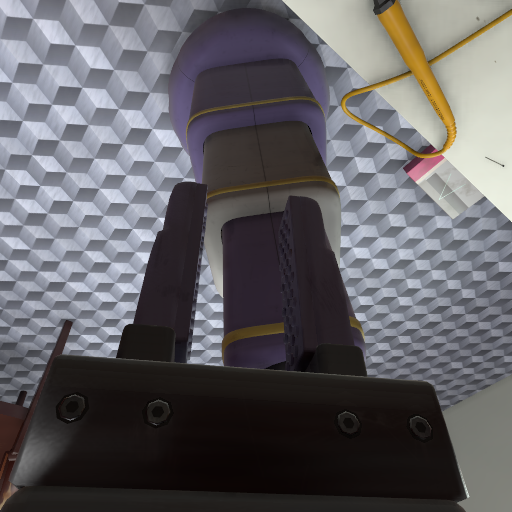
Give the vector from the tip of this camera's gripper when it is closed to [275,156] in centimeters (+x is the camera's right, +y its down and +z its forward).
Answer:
(3.3, -13.7, 48.0)

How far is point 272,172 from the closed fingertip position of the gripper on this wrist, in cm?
45.5

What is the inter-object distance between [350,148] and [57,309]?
1340 millimetres

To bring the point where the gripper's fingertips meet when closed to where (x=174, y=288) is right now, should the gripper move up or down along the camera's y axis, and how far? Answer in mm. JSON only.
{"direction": "down", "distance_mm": 23}

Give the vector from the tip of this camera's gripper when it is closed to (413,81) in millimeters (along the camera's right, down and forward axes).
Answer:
(177, -177, 308)

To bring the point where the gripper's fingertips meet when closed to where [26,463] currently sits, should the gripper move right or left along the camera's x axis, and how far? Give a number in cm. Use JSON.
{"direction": "left", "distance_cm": 2.8}

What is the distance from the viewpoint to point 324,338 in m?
0.089

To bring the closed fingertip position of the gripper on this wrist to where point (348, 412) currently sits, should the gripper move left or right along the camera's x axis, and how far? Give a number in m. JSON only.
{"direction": "right", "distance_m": 0.019}

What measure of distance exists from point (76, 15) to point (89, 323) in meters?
1.200

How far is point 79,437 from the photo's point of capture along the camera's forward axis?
59mm

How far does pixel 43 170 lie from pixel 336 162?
3.138ft

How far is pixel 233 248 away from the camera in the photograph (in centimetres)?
49.8

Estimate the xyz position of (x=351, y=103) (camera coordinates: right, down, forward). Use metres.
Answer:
(0.291, -0.465, 1.212)

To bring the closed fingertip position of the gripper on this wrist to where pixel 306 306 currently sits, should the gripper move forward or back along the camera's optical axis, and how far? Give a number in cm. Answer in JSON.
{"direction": "back", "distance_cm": 3.4}

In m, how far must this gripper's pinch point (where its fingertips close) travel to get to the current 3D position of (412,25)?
0.385

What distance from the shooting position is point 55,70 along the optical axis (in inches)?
43.12

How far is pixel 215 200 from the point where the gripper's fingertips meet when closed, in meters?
0.414

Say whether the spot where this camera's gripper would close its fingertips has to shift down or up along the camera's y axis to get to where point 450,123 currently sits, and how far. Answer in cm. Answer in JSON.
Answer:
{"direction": "up", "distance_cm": 13.4}

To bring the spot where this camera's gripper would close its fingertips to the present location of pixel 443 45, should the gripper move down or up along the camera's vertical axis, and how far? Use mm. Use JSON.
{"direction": "up", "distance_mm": 205}

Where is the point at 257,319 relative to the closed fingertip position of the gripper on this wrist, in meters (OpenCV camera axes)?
(0.005, 0.079, 0.272)
